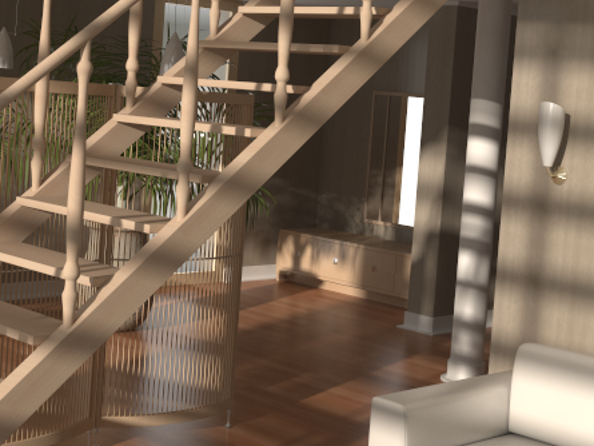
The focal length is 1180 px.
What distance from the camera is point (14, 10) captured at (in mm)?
8563

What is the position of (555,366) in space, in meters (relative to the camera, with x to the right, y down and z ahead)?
(1.01, 0.56, 4.59)

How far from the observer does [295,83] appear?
10.5 metres

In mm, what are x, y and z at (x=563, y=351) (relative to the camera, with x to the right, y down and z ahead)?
(1046, 505, 4614)

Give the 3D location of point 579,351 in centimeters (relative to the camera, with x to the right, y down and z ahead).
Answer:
(121, 55, 503)

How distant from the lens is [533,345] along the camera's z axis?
4.72m

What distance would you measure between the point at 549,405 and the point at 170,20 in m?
5.84

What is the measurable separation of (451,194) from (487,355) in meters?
1.25

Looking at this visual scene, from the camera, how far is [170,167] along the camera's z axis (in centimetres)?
445

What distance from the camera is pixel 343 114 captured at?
10649mm

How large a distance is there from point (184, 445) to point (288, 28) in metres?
2.23

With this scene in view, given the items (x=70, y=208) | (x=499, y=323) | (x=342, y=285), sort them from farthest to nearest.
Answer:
(x=342, y=285) → (x=499, y=323) → (x=70, y=208)

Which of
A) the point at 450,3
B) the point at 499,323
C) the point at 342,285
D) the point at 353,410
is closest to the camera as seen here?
the point at 499,323

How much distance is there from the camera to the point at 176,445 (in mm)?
5595

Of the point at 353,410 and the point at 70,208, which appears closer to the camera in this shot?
the point at 70,208

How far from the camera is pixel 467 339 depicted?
709 cm

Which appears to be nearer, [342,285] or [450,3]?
[450,3]

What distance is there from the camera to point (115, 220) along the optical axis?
4.20 metres

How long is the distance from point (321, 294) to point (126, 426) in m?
4.58

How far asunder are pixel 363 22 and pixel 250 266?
6.01 m

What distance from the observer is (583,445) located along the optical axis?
14.5 feet

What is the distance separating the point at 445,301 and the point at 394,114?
2.18 m

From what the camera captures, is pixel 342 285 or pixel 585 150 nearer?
pixel 585 150
